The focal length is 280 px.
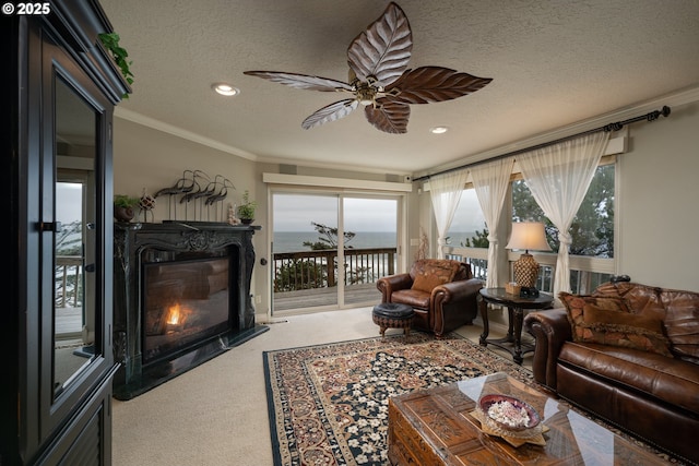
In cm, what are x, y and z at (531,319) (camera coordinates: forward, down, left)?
(233, 72, -153)

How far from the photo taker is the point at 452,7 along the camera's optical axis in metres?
1.34

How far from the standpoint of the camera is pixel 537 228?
2820mm

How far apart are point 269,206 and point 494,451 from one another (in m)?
3.64

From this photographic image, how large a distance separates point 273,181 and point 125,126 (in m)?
1.76

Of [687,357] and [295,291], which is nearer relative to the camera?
[687,357]

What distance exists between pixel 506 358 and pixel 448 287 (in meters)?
0.89

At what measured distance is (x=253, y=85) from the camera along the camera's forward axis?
6.77 feet

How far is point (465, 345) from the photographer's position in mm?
3148

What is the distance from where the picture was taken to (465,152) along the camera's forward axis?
12.5 ft

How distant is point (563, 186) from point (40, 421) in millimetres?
3814

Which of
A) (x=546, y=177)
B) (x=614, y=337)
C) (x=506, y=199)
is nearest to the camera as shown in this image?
(x=614, y=337)

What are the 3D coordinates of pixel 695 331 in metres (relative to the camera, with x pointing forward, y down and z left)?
(1.90, 0.67, -2.36)

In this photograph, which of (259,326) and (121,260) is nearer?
(121,260)

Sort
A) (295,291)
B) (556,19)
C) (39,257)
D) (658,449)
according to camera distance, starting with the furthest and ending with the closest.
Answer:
(295,291) → (658,449) → (556,19) → (39,257)

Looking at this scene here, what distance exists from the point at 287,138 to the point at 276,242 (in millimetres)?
1667

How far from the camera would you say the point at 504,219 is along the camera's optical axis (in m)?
3.66

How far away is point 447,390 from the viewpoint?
165 cm

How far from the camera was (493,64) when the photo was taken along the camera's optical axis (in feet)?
5.93

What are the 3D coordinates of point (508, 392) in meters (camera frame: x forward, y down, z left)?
(1.63, 0.94, -0.93)

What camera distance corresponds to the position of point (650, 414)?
166cm

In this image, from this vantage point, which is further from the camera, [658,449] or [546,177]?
[546,177]

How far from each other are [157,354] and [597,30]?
409cm
